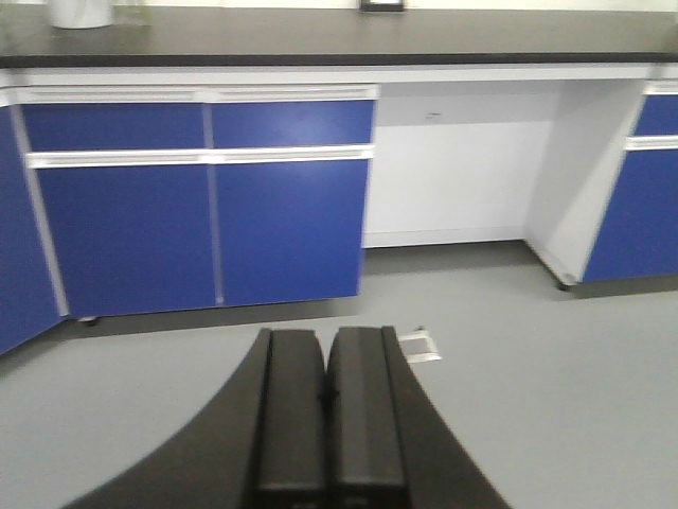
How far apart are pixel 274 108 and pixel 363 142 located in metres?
0.231

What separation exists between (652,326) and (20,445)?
5.508 feet

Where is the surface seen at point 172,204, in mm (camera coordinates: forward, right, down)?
(1239, -368, -63)

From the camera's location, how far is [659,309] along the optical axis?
162.0 centimetres

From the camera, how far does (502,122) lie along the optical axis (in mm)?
1666

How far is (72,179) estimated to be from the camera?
116.7cm

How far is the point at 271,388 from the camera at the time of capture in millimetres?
102

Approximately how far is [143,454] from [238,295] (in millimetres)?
442

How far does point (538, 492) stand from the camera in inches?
41.81

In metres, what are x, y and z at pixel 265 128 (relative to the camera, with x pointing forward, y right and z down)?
(1.201, -0.142, -0.235)

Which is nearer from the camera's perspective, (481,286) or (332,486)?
(332,486)

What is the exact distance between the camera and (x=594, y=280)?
159.6 cm

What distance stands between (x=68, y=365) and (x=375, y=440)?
1.455 meters

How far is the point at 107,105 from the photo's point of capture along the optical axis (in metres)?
1.108

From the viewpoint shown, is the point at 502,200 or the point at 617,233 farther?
the point at 502,200

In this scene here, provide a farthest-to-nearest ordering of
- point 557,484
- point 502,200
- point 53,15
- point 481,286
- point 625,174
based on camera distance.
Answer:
point 502,200
point 481,286
point 625,174
point 53,15
point 557,484

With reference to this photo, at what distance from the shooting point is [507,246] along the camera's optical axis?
1920 millimetres

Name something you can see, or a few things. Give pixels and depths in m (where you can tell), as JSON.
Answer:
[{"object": "matte black benchtop", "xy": [318, 41]}, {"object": "cabinets", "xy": [201, 213], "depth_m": 1.265}]
